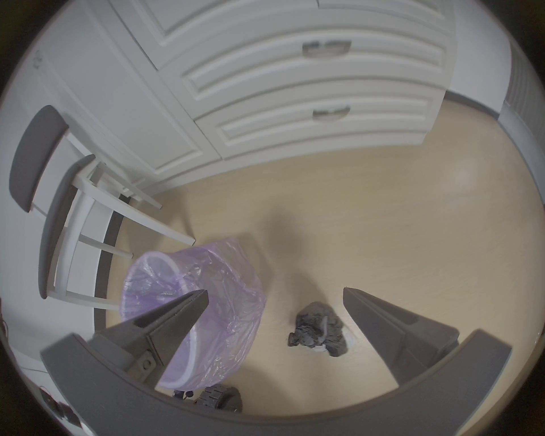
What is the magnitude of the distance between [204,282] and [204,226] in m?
0.375

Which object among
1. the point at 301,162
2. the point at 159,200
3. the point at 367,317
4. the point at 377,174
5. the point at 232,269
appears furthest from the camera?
the point at 159,200

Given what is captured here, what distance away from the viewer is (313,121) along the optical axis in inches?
14.99

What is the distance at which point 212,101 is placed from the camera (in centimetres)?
31.8

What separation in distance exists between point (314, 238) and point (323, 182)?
18.7 centimetres

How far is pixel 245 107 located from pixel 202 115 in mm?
130

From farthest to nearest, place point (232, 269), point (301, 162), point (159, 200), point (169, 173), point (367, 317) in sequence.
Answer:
point (159, 200) > point (169, 173) > point (301, 162) > point (232, 269) > point (367, 317)

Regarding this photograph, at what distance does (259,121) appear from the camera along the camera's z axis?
1.280ft

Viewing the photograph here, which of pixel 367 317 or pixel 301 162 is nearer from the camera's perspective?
pixel 367 317

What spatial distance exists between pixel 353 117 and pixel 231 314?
1.828 feet

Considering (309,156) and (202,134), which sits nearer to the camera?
(202,134)

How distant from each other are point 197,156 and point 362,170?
0.593 meters

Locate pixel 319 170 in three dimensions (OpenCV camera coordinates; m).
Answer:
(0.161, -0.162, 0.471)

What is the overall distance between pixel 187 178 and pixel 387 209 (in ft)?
2.606

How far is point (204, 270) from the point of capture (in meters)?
0.195

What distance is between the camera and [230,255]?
0.251 meters

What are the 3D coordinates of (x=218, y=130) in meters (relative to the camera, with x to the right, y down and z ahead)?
(-0.169, -0.280, 0.410)

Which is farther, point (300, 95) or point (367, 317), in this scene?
point (300, 95)

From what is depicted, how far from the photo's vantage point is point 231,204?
521mm

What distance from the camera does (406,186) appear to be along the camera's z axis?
35.6 centimetres

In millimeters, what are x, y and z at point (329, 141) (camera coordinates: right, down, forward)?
(196, -264, 453)

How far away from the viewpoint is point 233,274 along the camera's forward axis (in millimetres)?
225

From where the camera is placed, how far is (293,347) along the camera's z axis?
27.8 cm
